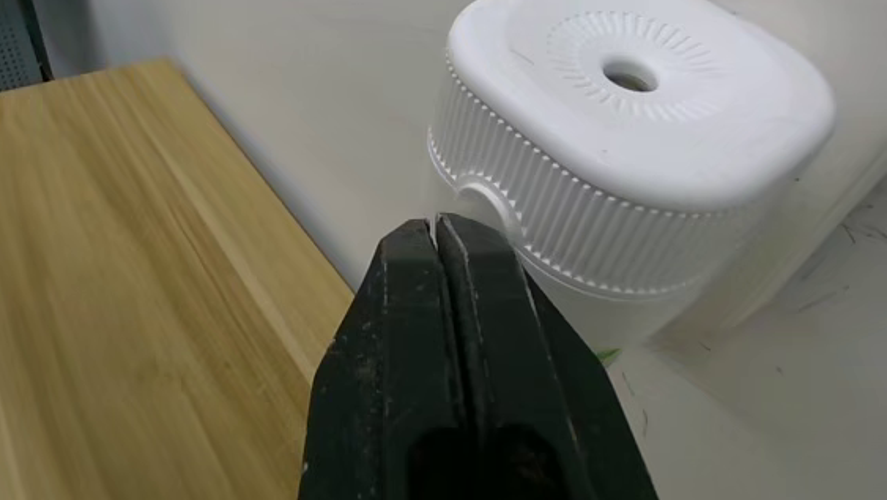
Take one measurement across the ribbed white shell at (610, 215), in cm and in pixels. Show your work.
Physical size ≈ 4.8 cm
Edge pixels: (429, 139), (720, 262)
Size in pixels = √((720 - 429)² + (262 - 139)²) = 316 px
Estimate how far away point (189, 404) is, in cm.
32.3
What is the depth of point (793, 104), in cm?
9.2
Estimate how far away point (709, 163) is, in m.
0.082
